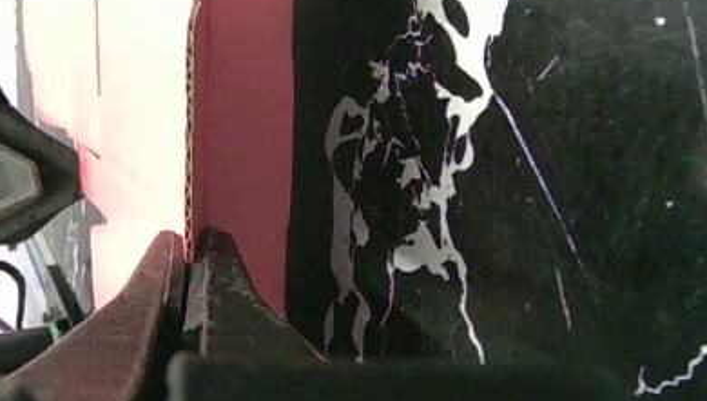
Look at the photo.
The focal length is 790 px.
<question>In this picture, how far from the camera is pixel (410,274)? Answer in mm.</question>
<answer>Roughly 175 millimetres</answer>
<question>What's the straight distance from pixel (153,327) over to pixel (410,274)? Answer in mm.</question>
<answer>Roughly 90 millimetres</answer>
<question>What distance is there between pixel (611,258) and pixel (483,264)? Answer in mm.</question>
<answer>Roughly 30 millimetres</answer>
